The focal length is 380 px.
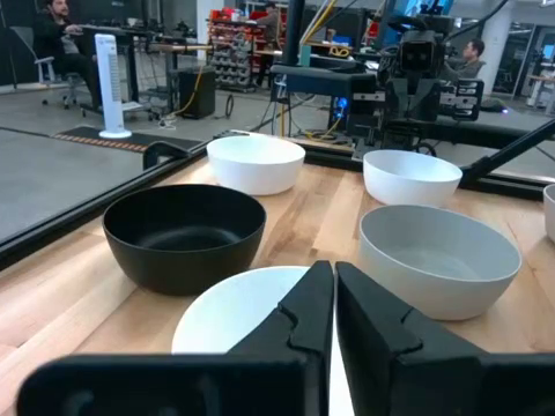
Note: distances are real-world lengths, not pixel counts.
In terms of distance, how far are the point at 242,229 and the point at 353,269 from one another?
14.39 inches

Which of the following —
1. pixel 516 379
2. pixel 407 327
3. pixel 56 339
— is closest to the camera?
pixel 516 379

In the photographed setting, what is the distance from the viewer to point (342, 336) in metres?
0.091

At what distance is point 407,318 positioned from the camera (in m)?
0.068

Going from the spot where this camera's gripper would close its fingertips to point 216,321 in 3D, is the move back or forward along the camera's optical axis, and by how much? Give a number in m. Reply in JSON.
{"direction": "forward", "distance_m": 0.186}

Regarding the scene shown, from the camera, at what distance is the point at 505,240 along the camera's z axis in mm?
405

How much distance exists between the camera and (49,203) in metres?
2.218

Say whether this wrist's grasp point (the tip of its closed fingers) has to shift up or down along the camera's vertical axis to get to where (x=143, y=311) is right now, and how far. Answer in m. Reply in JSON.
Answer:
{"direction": "down", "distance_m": 0.078}

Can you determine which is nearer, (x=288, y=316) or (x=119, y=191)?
(x=288, y=316)

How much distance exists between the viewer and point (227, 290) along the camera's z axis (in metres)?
0.327

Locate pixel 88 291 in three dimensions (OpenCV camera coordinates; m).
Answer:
(-0.186, 0.083, 0.379)

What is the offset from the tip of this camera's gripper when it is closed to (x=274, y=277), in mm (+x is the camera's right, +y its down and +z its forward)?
(-19, 44, 235)

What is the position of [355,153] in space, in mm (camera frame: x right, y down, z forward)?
(164, -115, 778)

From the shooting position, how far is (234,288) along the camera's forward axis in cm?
32.8

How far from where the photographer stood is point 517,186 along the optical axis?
2.284 feet

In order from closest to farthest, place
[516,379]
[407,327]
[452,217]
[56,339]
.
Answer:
[516,379] < [407,327] < [56,339] < [452,217]

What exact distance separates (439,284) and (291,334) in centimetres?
31.1

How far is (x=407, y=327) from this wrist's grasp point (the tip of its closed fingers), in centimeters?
4.4

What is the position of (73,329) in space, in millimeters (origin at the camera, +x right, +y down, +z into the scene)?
(-178, 107, 335)

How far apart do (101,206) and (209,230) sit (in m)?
0.165

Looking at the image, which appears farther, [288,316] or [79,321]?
[79,321]

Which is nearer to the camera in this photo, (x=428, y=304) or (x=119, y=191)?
(x=428, y=304)

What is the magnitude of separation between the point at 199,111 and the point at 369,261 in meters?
3.933

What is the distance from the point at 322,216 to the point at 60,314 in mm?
352

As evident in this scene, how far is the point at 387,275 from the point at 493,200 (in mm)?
426

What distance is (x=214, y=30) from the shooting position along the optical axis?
4266 millimetres

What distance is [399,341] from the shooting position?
2.38 inches
